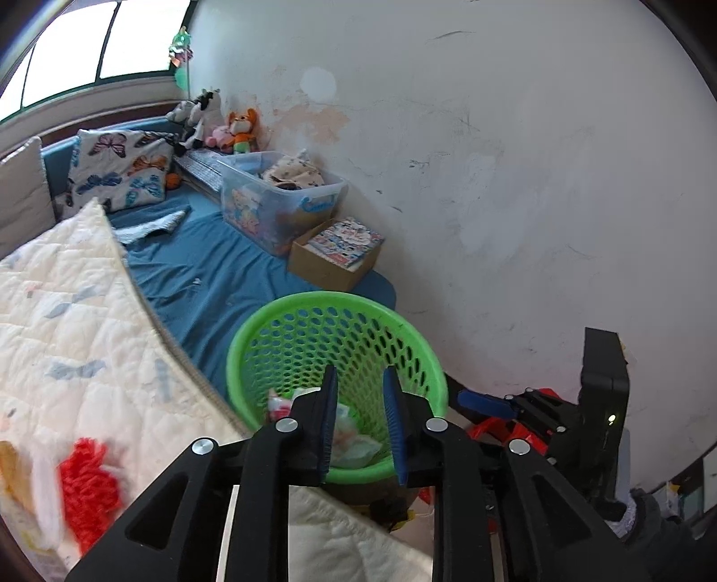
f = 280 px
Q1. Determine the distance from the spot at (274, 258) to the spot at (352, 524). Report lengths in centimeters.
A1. 82.3 cm

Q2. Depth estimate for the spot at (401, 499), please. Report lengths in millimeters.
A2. 343 mm

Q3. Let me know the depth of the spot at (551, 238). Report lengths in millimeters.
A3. 639 mm

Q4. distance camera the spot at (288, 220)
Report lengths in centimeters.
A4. 81.9 cm

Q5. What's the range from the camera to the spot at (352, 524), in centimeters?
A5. 16.4 cm

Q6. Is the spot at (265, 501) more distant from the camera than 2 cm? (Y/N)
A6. Y

